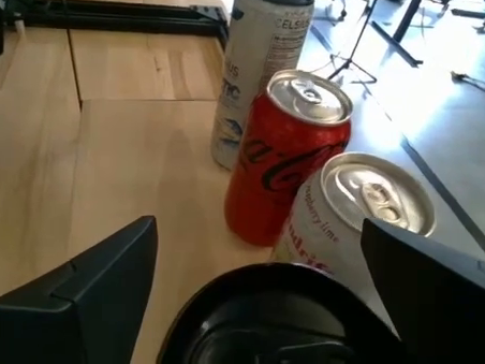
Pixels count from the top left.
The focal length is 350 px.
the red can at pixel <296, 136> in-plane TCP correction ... right: 24 millimetres and up: 5 millimetres
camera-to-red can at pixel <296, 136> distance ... 197 millimetres
